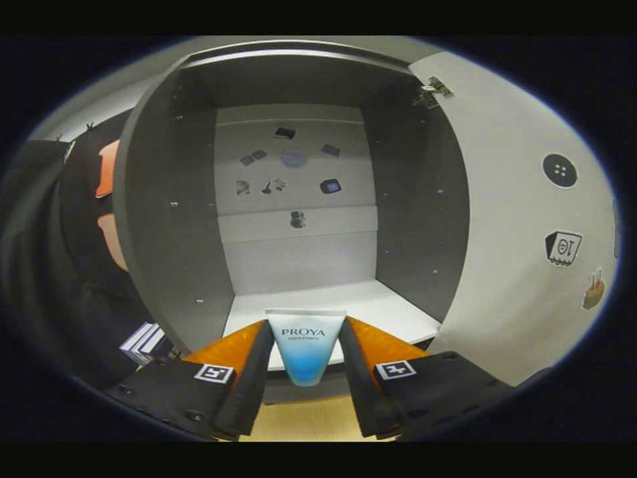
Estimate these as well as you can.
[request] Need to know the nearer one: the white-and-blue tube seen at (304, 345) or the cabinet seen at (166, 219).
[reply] white-and-blue tube
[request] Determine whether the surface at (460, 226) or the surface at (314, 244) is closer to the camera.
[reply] surface at (460, 226)
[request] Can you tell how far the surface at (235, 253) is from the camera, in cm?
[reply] 44.4
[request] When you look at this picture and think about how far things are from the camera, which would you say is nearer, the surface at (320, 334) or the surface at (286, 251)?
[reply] surface at (320, 334)
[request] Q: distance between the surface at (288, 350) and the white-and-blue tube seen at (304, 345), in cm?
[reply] 1.4
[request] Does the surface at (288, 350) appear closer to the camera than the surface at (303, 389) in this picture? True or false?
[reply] true
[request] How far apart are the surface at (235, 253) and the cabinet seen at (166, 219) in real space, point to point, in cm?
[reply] 25.3
